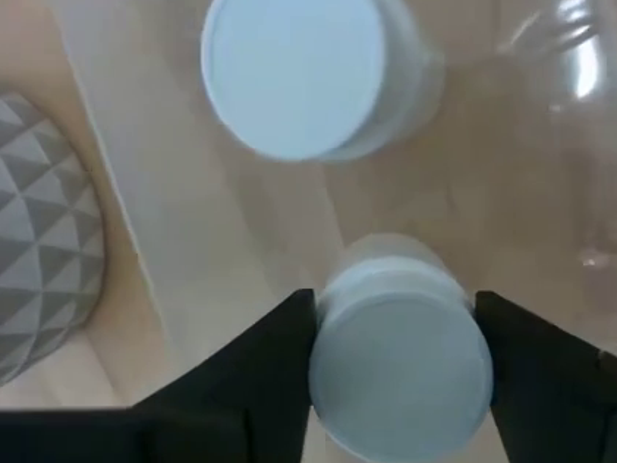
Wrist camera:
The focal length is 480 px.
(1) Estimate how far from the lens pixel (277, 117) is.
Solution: 8.4cm
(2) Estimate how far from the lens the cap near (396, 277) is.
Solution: 9.1cm
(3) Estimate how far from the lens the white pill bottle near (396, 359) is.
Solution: 8.6cm
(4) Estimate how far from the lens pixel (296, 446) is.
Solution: 8.5cm
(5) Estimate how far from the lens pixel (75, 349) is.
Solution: 22.5cm
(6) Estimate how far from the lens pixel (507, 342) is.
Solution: 8.3cm
